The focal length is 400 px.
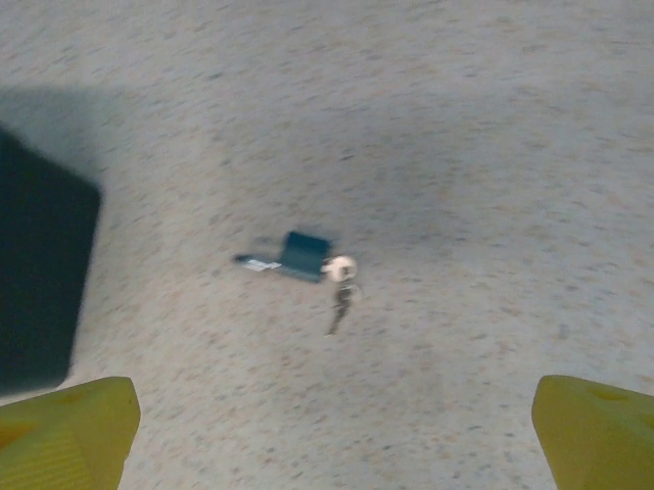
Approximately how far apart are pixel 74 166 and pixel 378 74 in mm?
201

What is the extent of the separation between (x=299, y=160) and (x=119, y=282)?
0.129 meters

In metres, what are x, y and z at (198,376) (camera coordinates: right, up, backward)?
(-0.071, -0.070, -0.219)

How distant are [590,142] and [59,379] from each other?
1.076 ft

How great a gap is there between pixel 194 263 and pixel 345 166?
105 millimetres

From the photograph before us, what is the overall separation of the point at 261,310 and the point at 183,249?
60mm

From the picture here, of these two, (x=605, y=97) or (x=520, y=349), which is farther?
(x=605, y=97)

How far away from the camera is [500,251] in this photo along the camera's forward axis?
0.723 feet

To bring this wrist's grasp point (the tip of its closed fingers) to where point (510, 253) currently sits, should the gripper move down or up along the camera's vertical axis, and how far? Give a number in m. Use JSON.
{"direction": "up", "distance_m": 0.032}

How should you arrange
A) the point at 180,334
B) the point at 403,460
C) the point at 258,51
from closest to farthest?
the point at 403,460 → the point at 180,334 → the point at 258,51

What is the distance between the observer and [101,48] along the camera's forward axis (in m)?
0.268

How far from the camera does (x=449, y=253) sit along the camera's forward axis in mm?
222

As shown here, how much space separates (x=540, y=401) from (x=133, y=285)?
0.709 feet

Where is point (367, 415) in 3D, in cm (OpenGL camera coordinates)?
(2.0, -8.7, -20.9)

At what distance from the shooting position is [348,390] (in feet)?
0.695

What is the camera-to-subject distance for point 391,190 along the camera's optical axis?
9.14 inches

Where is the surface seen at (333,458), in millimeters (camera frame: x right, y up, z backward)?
(3, -109, -206)

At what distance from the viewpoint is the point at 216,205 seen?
0.239 m

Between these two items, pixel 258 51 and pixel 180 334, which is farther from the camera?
pixel 258 51

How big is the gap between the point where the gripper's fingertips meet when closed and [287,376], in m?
0.130

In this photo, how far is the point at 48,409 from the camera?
7.4 cm

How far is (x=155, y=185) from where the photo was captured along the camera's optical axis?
0.244 meters

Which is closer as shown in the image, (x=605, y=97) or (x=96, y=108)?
(x=605, y=97)

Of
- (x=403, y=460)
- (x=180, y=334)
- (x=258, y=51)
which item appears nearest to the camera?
(x=403, y=460)

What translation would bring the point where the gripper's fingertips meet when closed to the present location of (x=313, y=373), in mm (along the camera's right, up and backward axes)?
(-10, -32, -122)

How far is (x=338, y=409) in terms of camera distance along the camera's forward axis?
210 mm

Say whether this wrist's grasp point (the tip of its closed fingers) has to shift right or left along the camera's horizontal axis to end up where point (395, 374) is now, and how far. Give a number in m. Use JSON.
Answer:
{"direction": "right", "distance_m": 0.034}
